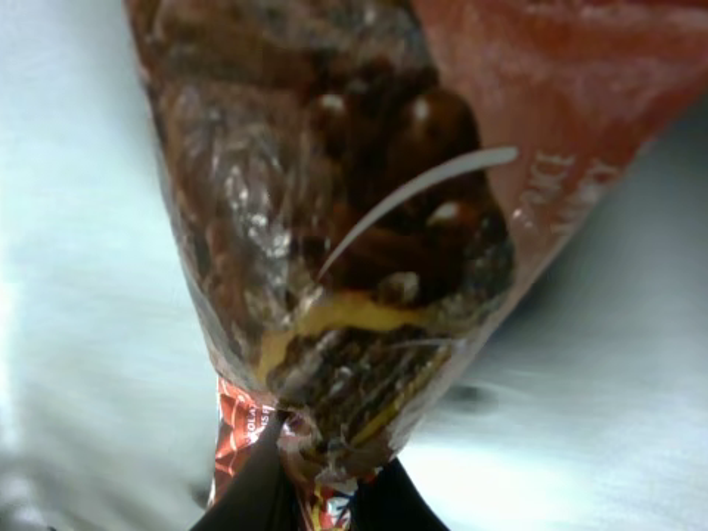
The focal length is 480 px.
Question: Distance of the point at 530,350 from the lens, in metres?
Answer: Roughly 0.080 metres from the viewpoint.

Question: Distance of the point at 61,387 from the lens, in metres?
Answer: Roughly 0.116 metres from the viewpoint.

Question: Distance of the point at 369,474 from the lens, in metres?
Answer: Roughly 0.067 metres from the viewpoint.

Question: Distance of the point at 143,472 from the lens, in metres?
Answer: Roughly 0.129 metres from the viewpoint.

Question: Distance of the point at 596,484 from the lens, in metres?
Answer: Roughly 0.092 metres from the viewpoint.

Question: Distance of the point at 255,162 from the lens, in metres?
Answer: Roughly 0.060 metres from the viewpoint.

